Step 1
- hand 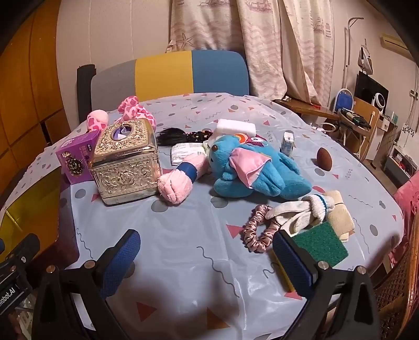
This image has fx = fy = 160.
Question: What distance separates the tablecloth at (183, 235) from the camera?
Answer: 22.3 centimetres.

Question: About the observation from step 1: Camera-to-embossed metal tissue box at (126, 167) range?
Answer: 22.9 centimetres.

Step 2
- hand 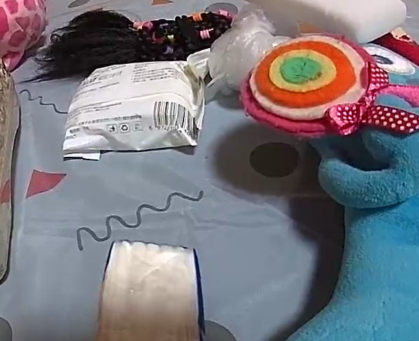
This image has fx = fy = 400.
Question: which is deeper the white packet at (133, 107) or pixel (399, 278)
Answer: The white packet at (133, 107).

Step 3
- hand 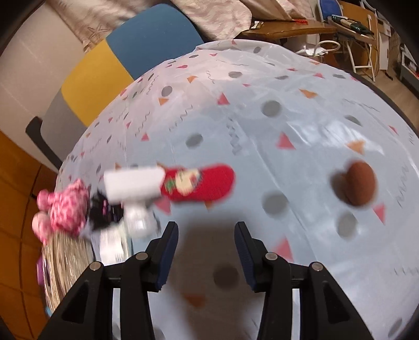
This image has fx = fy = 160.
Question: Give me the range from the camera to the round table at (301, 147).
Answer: 18.3 centimetres.

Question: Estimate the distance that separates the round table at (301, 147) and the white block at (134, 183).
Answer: 22.7 centimetres.

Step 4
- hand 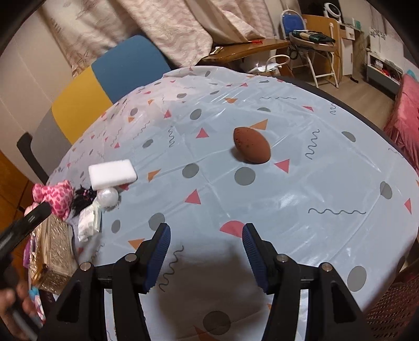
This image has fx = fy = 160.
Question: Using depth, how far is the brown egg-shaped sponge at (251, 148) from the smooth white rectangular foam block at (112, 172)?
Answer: 25.9 centimetres.

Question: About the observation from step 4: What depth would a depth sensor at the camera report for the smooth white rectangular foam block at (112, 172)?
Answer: 28.2 centimetres.

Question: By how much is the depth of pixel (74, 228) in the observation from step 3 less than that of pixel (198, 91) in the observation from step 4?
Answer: 15.3 centimetres.

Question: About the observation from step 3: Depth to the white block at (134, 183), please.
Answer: 19.5 centimetres.

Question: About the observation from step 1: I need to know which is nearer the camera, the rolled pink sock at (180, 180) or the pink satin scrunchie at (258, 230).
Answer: The pink satin scrunchie.

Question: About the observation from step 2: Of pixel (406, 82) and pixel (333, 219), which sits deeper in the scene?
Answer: Pixel (333, 219).

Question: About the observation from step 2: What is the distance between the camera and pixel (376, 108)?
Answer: 14.1 centimetres.

